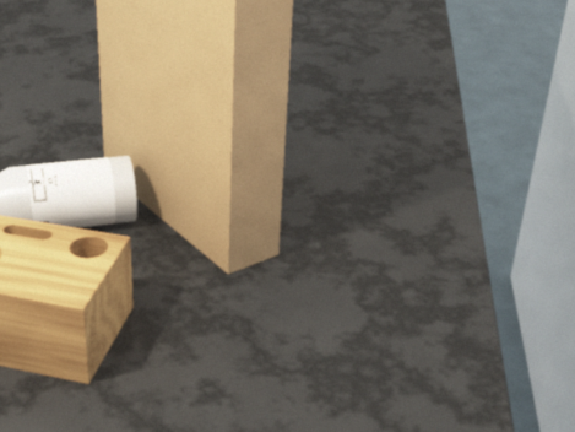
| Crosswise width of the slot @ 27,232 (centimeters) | 1.1 centimeters |
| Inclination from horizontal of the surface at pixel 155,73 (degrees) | 90° |
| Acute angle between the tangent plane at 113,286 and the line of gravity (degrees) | 0° |
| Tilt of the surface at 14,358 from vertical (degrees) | 0° |
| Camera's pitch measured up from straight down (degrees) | 58° |
